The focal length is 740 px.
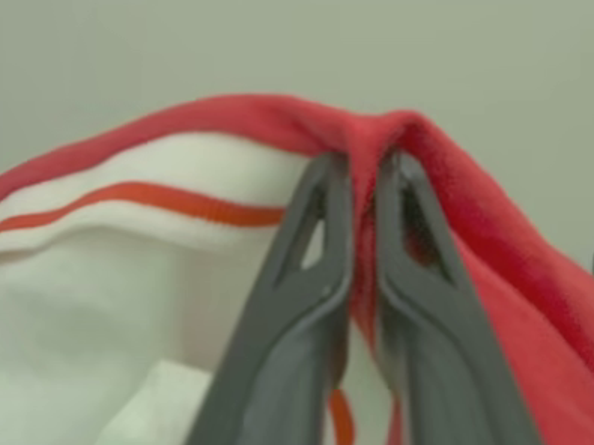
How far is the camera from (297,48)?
0.673 metres

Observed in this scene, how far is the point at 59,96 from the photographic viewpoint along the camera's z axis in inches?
21.94

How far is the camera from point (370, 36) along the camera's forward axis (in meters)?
0.723

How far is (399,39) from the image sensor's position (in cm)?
74.7

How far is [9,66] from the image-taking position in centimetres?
52.9

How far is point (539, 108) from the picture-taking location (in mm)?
930

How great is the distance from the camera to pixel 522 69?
88.5 centimetres
